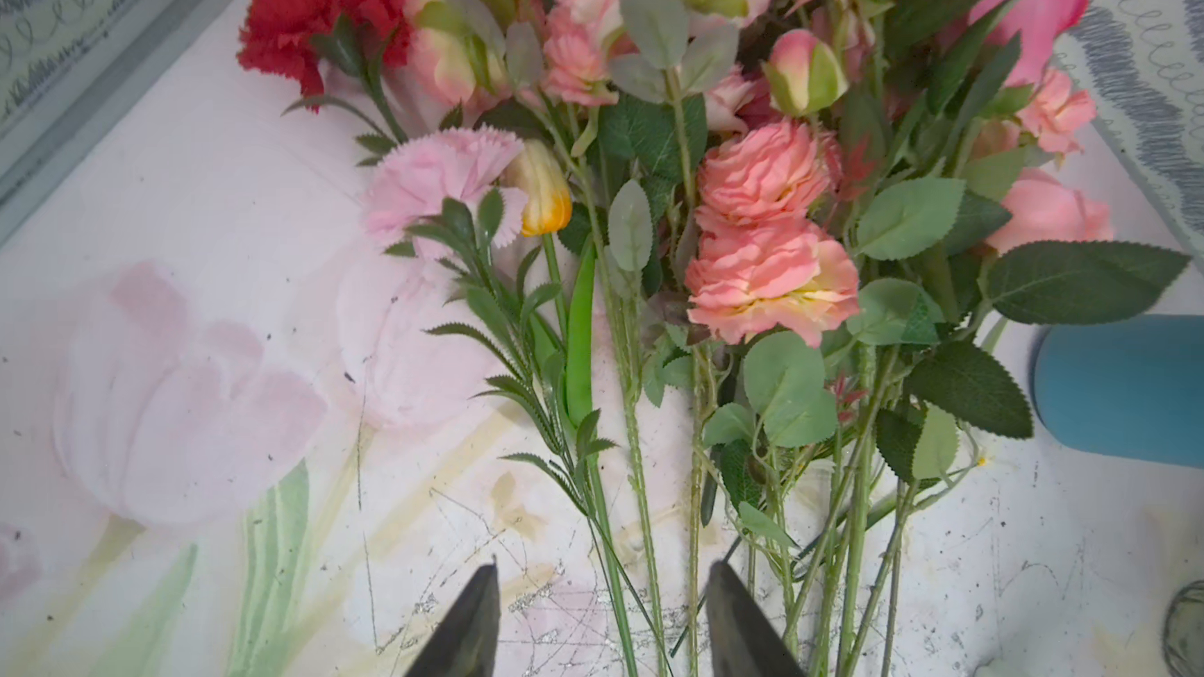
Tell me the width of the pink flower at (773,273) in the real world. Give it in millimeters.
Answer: 42 mm.
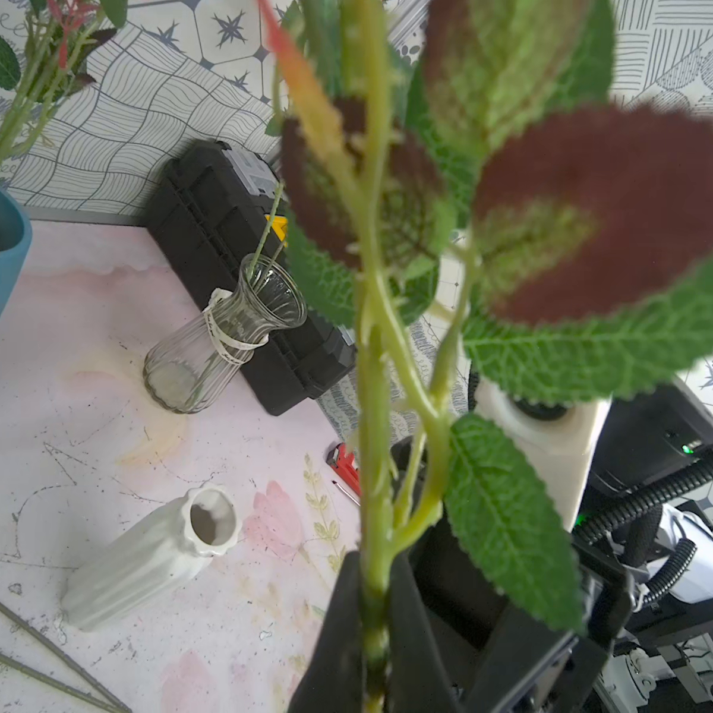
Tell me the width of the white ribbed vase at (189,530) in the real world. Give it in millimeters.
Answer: 53 mm.
